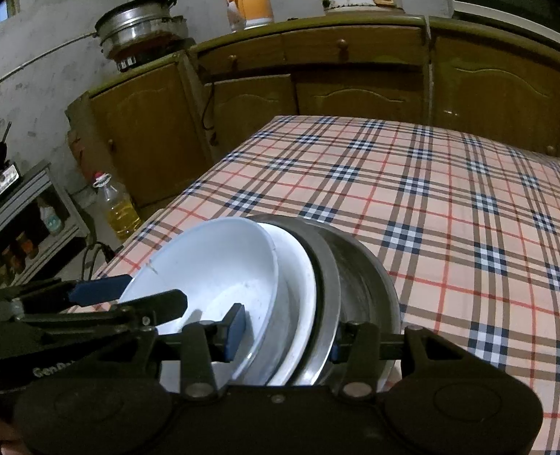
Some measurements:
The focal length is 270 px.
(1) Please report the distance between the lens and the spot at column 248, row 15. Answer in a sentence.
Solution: The spot at column 248, row 15 appears at a camera distance of 71.1 centimetres.
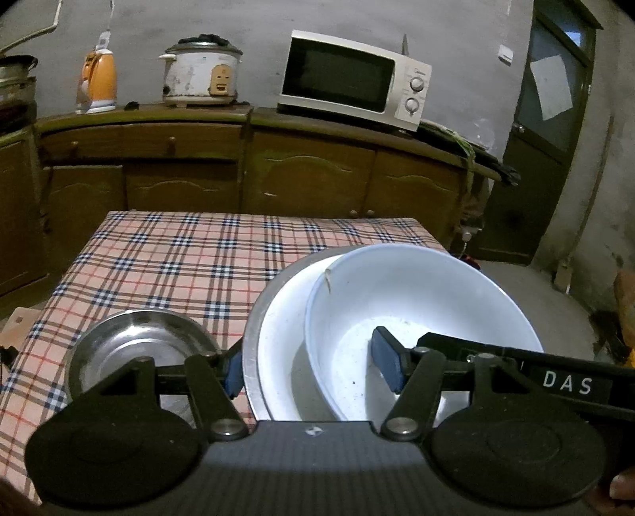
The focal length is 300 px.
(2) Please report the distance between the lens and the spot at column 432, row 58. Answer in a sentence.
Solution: The spot at column 432, row 58 appears at a camera distance of 105.8 centimetres.
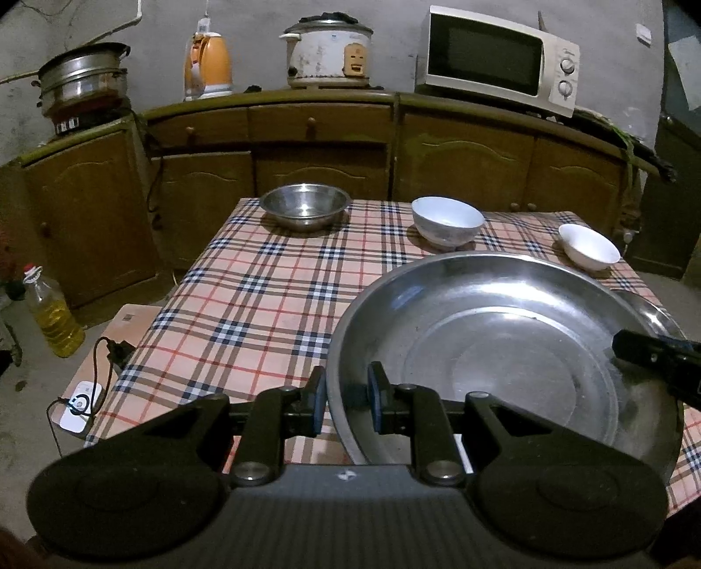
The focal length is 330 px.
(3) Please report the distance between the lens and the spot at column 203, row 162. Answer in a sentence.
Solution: The spot at column 203, row 162 appears at a camera distance of 83.3 centimetres.
